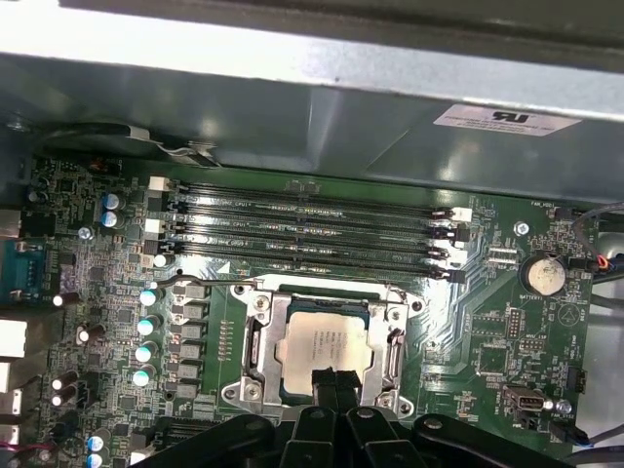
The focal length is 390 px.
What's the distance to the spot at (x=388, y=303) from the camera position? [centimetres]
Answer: ~20.3 cm.
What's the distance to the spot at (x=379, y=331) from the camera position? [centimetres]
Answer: ~20.1 cm.
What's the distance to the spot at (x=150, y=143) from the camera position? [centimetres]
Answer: ~17.3 cm.
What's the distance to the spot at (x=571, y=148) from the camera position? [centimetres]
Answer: ~11.2 cm.
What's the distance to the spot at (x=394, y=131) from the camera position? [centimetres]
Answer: ~11.5 cm.
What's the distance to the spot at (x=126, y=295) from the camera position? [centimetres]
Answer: ~20.4 cm.
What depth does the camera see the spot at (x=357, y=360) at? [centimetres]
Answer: ~20.1 cm.
